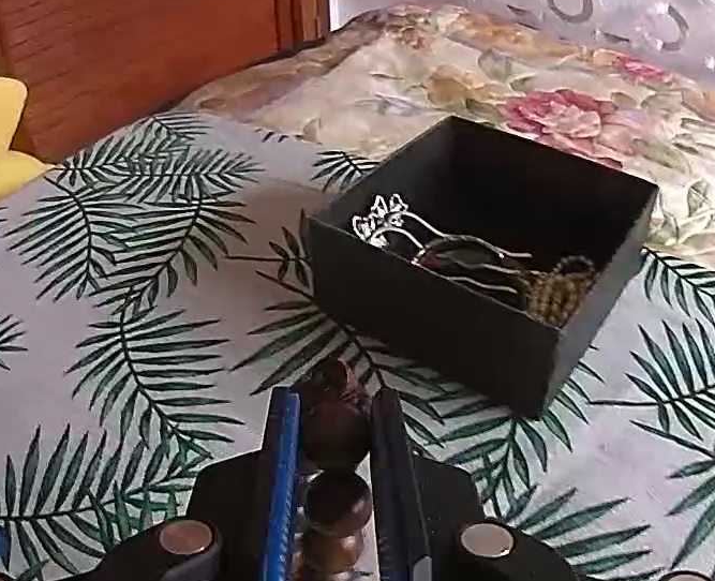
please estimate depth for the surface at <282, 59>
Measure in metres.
approximately 1.30 m

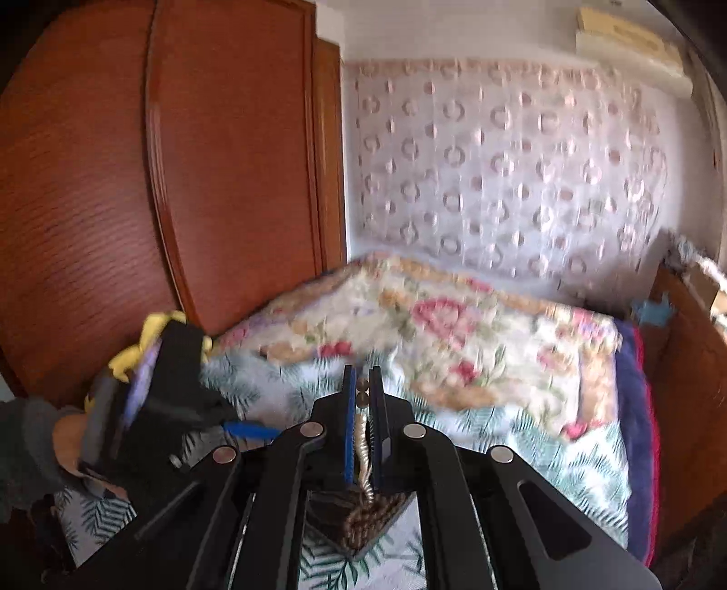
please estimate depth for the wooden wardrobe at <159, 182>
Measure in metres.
approximately 0.61 m

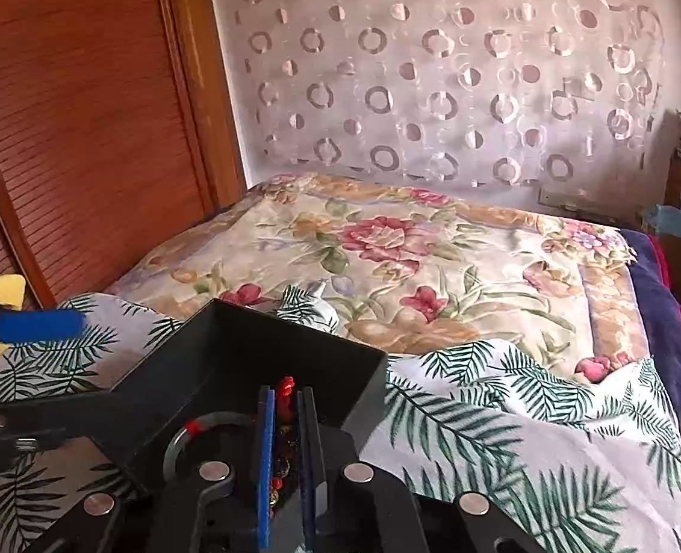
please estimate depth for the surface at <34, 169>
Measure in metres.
approximately 0.64 m

